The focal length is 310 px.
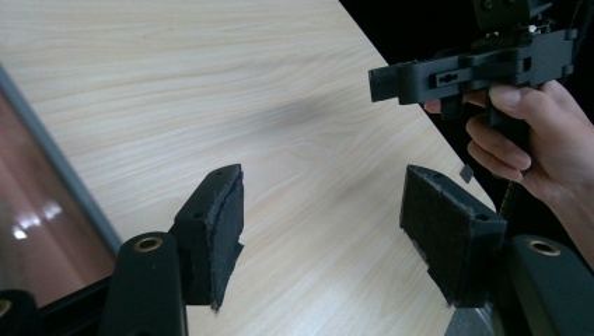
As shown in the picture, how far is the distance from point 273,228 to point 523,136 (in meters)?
0.21

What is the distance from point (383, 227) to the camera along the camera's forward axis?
347 mm

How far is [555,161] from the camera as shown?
0.22 metres

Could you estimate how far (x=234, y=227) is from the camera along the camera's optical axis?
89 millimetres

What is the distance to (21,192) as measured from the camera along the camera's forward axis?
18.5cm

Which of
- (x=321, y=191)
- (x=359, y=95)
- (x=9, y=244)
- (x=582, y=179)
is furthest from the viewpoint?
(x=359, y=95)

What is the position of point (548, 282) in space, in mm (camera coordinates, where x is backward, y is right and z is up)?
(-53, 44, -20)

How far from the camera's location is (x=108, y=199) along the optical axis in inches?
8.38

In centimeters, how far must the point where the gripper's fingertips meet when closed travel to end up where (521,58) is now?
15.6

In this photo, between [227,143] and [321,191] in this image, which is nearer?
[227,143]

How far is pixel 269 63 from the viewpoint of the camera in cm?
37.8

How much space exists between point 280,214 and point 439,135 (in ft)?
1.23

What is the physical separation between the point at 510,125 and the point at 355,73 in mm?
282

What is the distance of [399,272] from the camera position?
1.076ft

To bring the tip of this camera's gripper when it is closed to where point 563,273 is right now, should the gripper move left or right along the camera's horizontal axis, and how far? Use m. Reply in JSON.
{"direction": "right", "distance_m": 0.039}

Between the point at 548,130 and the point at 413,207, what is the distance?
7.38 inches

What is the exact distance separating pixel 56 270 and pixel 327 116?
30.4cm

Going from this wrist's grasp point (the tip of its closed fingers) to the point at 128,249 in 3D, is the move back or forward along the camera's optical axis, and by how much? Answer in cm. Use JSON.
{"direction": "back", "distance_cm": 5.0}

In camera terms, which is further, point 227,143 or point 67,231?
point 227,143

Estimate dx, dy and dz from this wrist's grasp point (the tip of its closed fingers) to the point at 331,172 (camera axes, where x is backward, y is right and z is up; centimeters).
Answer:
(-23.0, 2.9, 0.2)

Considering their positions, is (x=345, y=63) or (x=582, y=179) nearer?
(x=582, y=179)

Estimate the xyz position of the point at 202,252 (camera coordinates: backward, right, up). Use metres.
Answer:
(-0.071, -0.022, -0.020)

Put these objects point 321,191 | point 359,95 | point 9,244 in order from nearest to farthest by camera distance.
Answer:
point 9,244
point 321,191
point 359,95

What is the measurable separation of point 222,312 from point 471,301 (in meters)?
0.19

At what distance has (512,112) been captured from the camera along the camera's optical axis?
0.21 meters

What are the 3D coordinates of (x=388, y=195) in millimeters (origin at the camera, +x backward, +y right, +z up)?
(-379, 114, -34)

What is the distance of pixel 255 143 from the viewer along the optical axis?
12.09 inches
